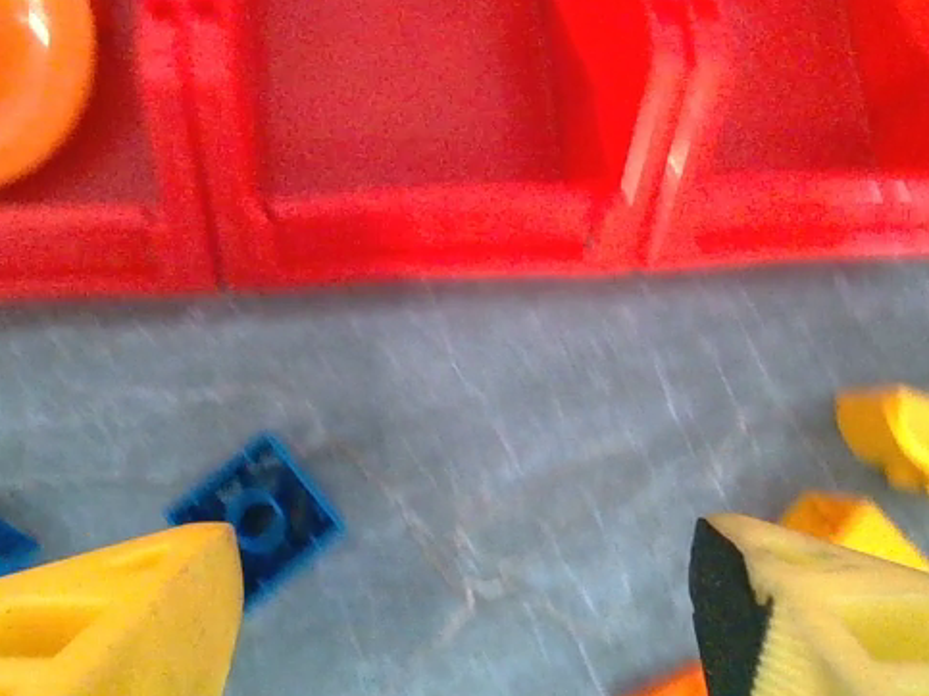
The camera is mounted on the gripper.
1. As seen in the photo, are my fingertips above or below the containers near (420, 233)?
The fingertips appear below the containers near (420, 233) in the photo.
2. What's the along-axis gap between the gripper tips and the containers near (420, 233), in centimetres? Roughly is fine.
12 centimetres ahead.
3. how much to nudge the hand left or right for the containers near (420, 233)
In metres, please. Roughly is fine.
Roughly 0.01 metres to the left.
